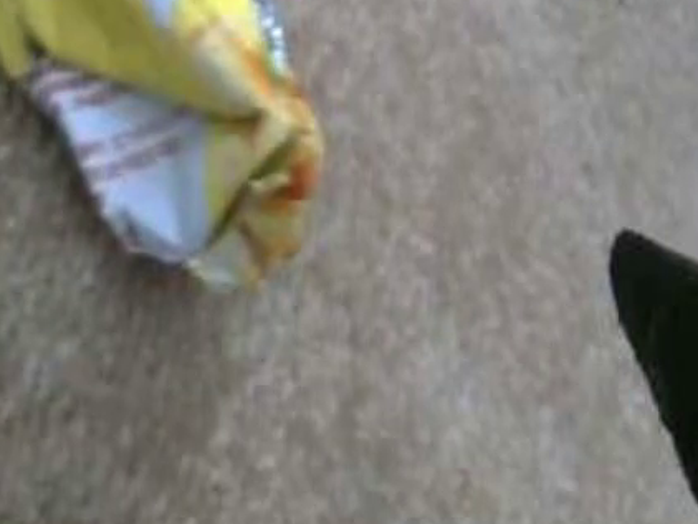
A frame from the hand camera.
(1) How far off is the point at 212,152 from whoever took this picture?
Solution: The point at 212,152 sits about 14.9 cm away.
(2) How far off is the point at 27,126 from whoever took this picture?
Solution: The point at 27,126 sits about 15.9 cm away.
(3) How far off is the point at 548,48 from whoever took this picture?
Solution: The point at 548,48 sits about 36.0 cm away.
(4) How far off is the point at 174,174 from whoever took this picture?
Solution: The point at 174,174 sits about 15.0 cm away.
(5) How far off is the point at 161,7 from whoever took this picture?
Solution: The point at 161,7 sits about 14.1 cm away.
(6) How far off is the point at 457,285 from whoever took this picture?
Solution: The point at 457,285 sits about 26.6 cm away.
